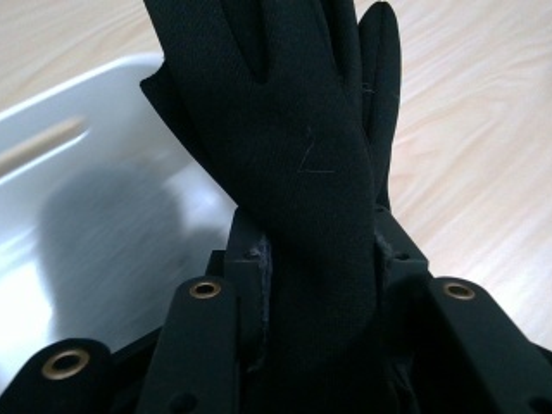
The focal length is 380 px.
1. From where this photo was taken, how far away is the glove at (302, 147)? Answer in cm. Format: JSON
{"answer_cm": 8.7}
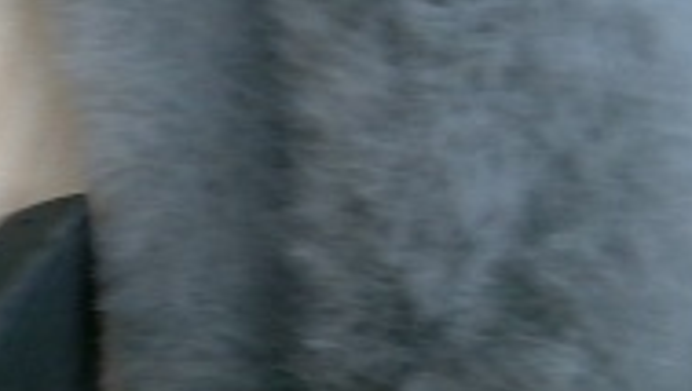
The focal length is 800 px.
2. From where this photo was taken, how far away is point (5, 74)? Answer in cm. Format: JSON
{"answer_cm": 11.0}
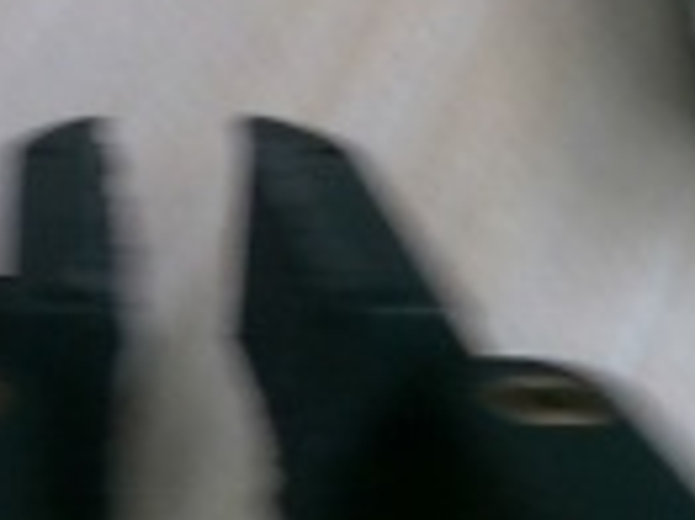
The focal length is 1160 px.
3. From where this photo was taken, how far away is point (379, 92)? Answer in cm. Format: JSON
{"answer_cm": 14.6}
